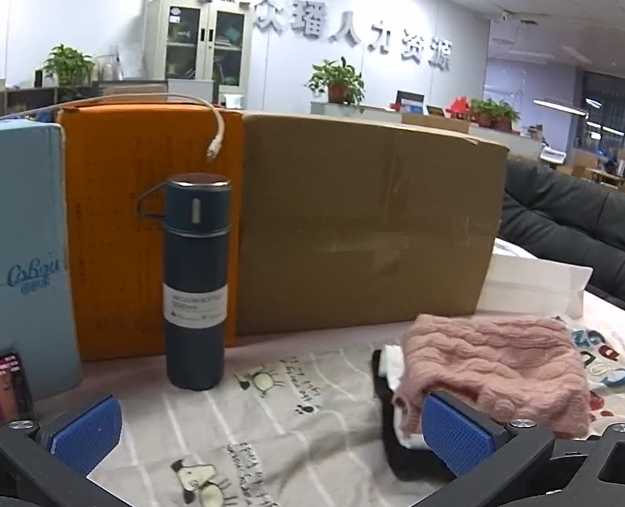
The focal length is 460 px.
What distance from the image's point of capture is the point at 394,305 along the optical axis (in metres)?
0.667

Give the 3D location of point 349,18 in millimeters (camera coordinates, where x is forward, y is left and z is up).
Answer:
(4406, -422, 2446)

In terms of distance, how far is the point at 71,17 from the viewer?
3013 millimetres

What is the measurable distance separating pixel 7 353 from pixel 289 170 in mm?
364

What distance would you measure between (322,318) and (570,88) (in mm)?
7747

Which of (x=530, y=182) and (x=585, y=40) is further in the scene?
(x=585, y=40)

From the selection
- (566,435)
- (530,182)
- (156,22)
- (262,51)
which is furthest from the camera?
(262,51)

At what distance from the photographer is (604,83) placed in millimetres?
6309

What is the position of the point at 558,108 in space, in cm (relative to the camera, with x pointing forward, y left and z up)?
(638.4, -391.0, 233.0)

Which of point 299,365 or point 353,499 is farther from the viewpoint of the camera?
point 299,365

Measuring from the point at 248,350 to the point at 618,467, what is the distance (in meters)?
0.506

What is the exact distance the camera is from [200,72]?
11.325 feet

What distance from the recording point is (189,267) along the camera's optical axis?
1.384 feet

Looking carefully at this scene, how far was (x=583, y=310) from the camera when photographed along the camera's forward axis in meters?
0.788

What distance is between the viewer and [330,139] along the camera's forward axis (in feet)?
1.787

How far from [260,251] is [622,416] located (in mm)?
492

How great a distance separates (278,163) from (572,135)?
766.0cm

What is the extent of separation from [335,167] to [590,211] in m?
1.552

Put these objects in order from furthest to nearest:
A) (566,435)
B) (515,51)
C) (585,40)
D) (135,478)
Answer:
(515,51)
(585,40)
(566,435)
(135,478)

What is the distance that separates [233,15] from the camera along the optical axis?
3459mm

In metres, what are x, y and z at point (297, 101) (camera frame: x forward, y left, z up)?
(4.365, 0.124, 1.482)

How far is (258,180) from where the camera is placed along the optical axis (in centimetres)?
52.5

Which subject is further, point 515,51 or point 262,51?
point 515,51
